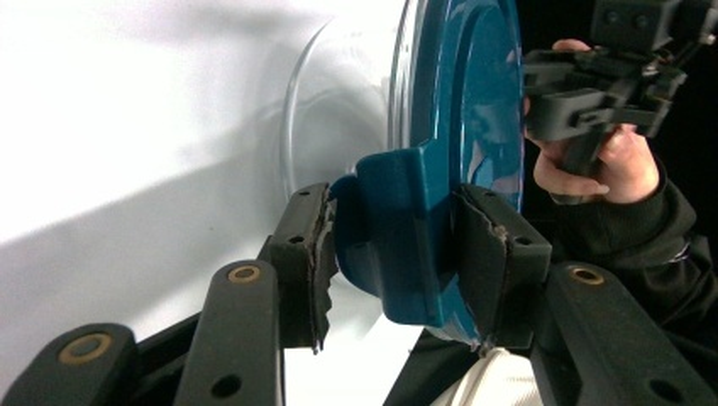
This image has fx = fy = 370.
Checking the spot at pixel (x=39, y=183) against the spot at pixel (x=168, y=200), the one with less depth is the spot at pixel (x=39, y=183).
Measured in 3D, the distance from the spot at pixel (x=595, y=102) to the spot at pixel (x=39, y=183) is 24 cm.
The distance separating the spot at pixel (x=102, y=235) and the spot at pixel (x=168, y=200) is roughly 2 cm.
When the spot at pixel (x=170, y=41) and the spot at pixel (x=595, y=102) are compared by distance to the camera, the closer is the spot at pixel (x=170, y=41).
